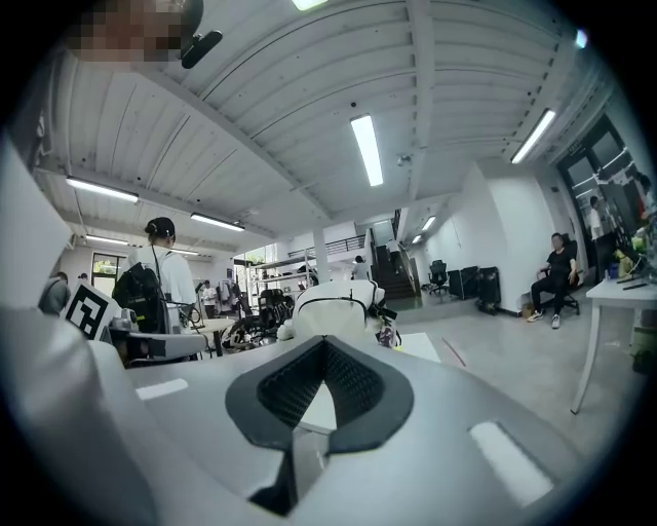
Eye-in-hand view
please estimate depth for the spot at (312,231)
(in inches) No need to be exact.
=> 155 in.
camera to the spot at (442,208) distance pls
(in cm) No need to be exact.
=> 365 cm.
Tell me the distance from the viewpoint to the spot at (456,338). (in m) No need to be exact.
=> 1.75 m.
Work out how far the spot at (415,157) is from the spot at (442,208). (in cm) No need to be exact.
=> 260 cm.
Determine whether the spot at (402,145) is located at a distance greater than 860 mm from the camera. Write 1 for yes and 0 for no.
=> 1
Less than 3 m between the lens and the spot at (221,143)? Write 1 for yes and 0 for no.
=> 1
